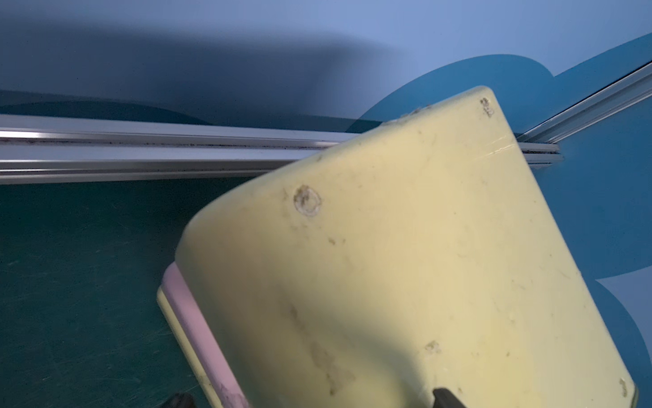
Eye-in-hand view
the depth at the point at (641, 350)? (in metres) Answer in a sentence.
=> The range from the camera to the point at (641, 350) is 0.526 metres.
Is the point at (397, 126) farther from the camera than the point at (247, 253), or is it the other way around? Answer in a sentence.
=> As for the point at (397, 126) and the point at (247, 253), the farther away is the point at (397, 126).
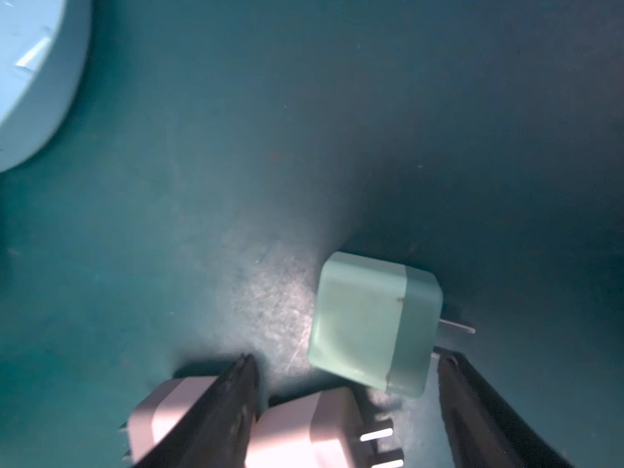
the depth at the point at (90, 40)? (in metres) Answer in a sentence.
=> The range from the camera to the point at (90, 40) is 0.151 metres.
Is the point at (164, 216) farther from the camera than the point at (509, 329), or is it the other way around? Answer in a sentence.
=> As for the point at (164, 216) and the point at (509, 329), the farther away is the point at (164, 216).
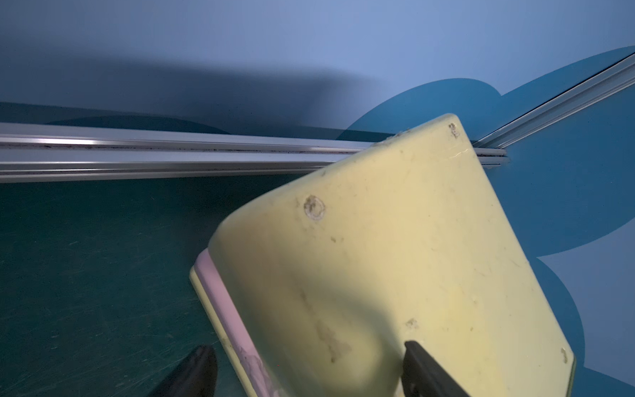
the depth at the point at (580, 26)? (in metres) Answer in a sentence.
=> The range from the camera to the point at (580, 26) is 0.300 metres.
Is the point at (136, 204) farther from the camera than the point at (466, 93), or is it the other way around? Answer in a sentence.
=> As for the point at (136, 204) and the point at (466, 93), the farther away is the point at (466, 93).
